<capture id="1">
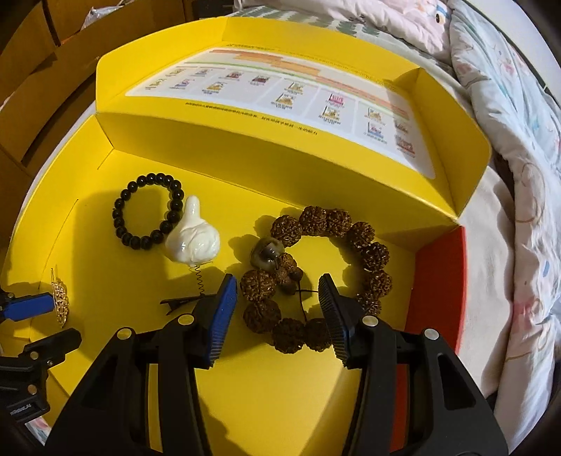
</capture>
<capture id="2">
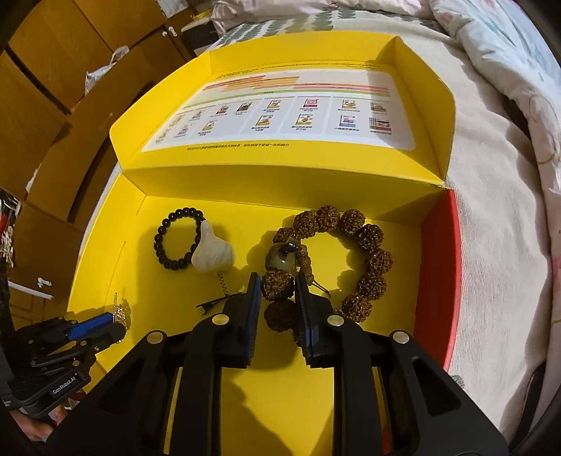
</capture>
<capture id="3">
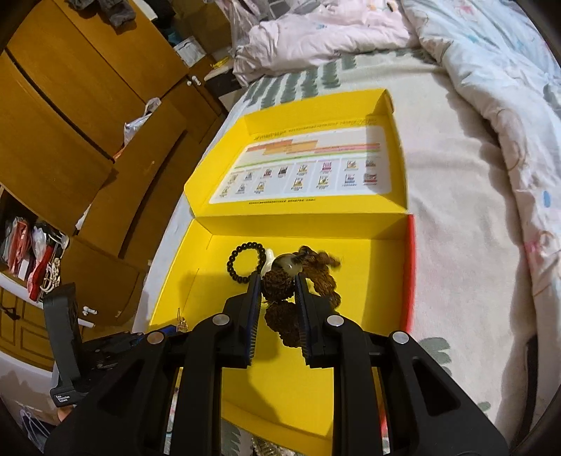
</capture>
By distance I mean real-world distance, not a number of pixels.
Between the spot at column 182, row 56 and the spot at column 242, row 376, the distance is 1829mm.
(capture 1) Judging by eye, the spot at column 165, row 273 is 130mm from the camera.
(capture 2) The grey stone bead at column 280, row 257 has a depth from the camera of 134mm.
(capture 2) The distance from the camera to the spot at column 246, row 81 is 253mm.
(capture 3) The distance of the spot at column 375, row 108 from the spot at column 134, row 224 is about 1050mm.
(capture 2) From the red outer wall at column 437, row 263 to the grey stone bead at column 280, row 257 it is 102mm.
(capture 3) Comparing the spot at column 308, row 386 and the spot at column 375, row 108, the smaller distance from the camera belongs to the spot at column 308, row 386.
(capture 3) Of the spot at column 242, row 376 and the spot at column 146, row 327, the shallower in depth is the spot at column 242, row 376.
